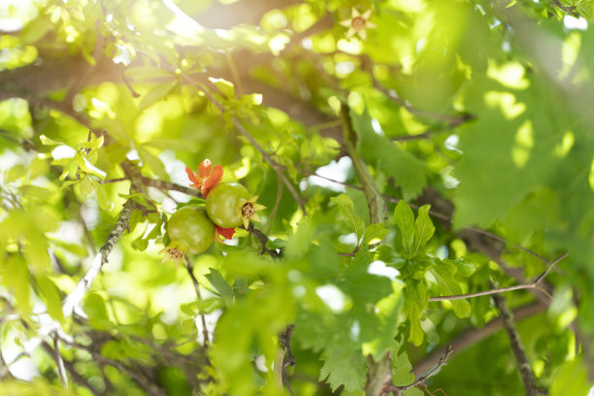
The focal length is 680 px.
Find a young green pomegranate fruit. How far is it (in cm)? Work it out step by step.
Location: (231, 206)
Edge pixels: (207, 199), (263, 208)
Size in pixels = sqrt((263 - 207)^2 + (208 - 199)^2) = 57 px
Physical size ≈ 4.9 cm
Distance from the camera = focal length * physical size / size in pixels = 680 * 4.9 / 57 = 58.5 cm
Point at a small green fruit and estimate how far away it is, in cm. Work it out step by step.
Location: (190, 230)
Edge pixels: (181, 208), (201, 252)
Size in pixels = sqrt((201 - 181)^2 + (252 - 208)^2) = 48 px
Physical size ≈ 4.2 cm
Distance from the camera = focal length * physical size / size in pixels = 680 * 4.2 / 48 = 59.5 cm
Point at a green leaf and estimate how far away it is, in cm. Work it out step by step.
Location: (388, 156)
Edge pixels: (350, 111), (421, 189)
Size in pixels = sqrt((421 - 350)^2 + (189 - 111)^2) = 105 px
Physical size ≈ 11.8 cm
Distance from the camera = focal length * physical size / size in pixels = 680 * 11.8 / 105 = 76.4 cm
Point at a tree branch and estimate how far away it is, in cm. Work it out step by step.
Location: (107, 244)
Edge pixels: (68, 315), (138, 172)
Size in pixels = sqrt((138 - 68)^2 + (315 - 172)^2) = 159 px
Physical size ≈ 12.1 cm
Distance from the camera = focal length * physical size / size in pixels = 680 * 12.1 / 159 = 51.7 cm
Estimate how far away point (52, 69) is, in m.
0.773
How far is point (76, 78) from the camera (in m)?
0.786
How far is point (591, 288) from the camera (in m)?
0.398
